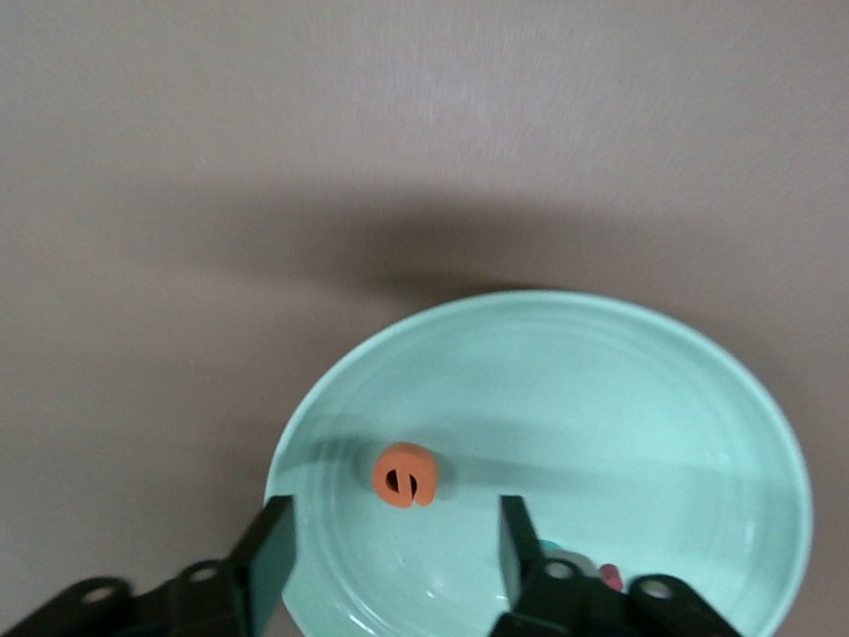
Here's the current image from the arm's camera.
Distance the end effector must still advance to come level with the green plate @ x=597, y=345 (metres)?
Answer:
0.022 m
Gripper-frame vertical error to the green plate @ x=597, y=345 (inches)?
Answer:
2.1 in up
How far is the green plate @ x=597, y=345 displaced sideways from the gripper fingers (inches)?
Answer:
2.8 in to the right
